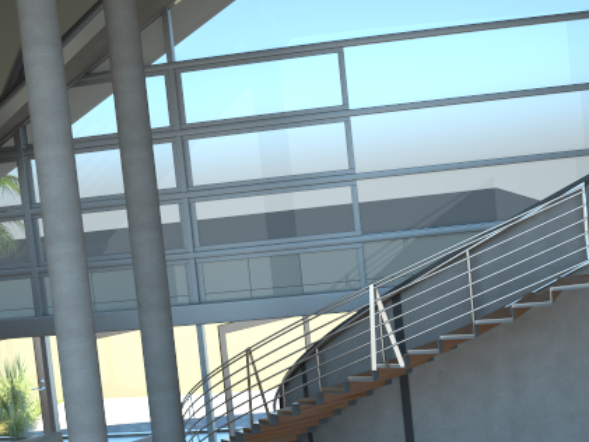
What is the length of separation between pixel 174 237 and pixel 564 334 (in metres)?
7.54

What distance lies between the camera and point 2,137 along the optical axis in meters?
18.7

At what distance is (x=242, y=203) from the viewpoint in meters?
17.9

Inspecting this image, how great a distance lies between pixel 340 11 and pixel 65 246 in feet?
23.7

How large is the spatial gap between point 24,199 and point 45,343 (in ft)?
7.23

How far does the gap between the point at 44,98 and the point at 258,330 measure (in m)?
7.34

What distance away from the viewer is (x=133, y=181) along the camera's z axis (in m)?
14.0

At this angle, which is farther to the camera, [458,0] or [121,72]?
[458,0]

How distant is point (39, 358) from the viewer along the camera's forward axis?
20.6 meters

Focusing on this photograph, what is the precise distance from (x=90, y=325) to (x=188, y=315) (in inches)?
237

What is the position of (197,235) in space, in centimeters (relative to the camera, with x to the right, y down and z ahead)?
(-140, 22, 1802)

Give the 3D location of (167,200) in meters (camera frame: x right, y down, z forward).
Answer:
(-1.86, -0.29, 18.11)

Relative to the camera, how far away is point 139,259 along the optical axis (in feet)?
46.0

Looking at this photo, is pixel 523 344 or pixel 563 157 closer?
pixel 523 344

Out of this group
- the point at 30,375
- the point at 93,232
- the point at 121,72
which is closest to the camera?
the point at 121,72

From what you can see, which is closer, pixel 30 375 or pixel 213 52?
pixel 213 52

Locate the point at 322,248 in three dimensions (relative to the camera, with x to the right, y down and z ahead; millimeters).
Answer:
(396, 393, 17679)

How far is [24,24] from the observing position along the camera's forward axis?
11.7 m

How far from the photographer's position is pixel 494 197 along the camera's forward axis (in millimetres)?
17432

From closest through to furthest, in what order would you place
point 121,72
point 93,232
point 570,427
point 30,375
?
point 570,427, point 121,72, point 93,232, point 30,375

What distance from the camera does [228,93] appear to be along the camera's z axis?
17.9 metres

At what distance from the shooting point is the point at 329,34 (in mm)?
17614

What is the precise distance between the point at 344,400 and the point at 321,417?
2.17ft
